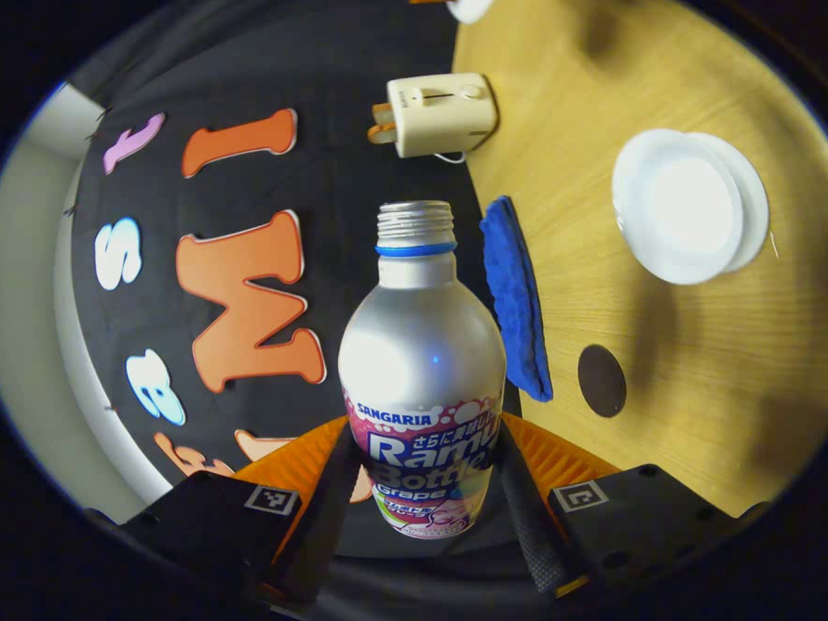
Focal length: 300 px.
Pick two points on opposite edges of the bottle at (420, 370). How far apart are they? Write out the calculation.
True size ~ 5.8 cm
Opposite edges: (338, 370), (504, 370)
Size in the image = 504 - 338 = 166 px
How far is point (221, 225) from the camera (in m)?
0.489
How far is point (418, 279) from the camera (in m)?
0.095
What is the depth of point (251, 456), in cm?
47.6
